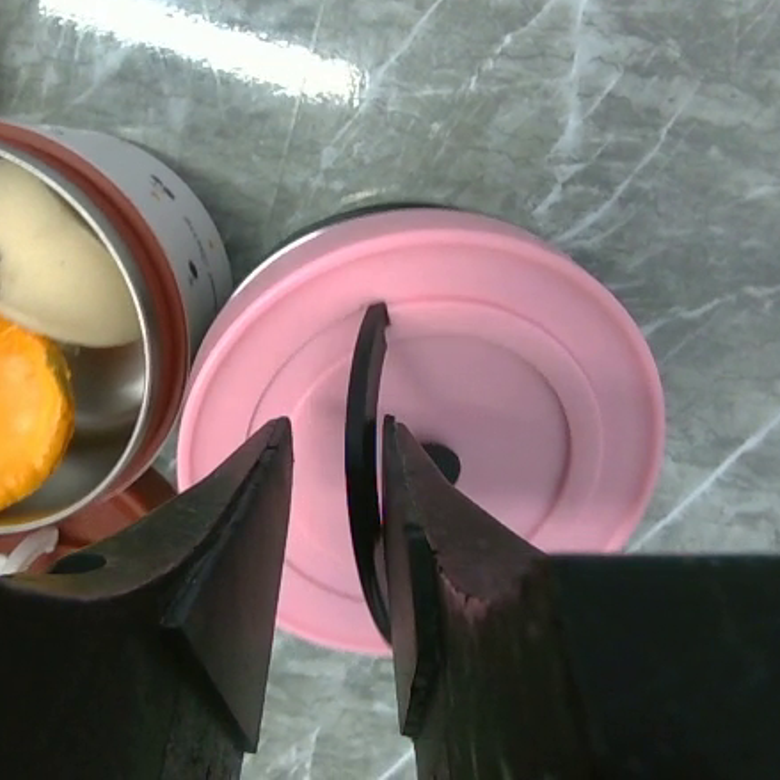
**Question:** am I lined up on the pink lid seen at <523, 372> to within 2.3 centimeters
[A] No
[B] Yes
**Answer:** A

**Question:** what's the forward distance to the pink lid seen at <523, 372> from the fingertips along the gripper's axis
[A] 2.1 centimeters
[B] 1.0 centimeters
**Answer:** A

